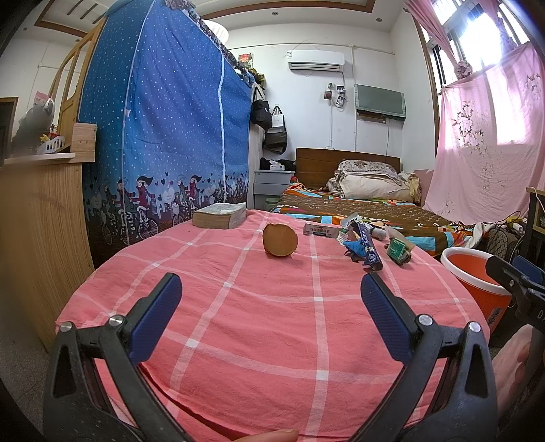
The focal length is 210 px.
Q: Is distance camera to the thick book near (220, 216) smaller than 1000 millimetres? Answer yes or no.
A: yes
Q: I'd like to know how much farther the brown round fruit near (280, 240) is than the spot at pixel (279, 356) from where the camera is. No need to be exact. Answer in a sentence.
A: The gap is 163 millimetres.
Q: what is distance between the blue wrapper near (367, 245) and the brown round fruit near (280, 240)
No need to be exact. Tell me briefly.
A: Estimated: 129 millimetres.
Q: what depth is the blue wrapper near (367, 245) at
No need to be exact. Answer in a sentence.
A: That's 279 millimetres.
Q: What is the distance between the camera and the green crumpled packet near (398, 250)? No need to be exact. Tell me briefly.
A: Somewhere near 292 millimetres.
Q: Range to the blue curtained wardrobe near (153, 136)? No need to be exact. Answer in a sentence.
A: That's 731 millimetres.
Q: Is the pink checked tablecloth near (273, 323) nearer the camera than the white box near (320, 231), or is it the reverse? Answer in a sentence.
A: The closer one is the pink checked tablecloth.
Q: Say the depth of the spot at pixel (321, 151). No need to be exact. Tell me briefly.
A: Maybe 2557 millimetres.
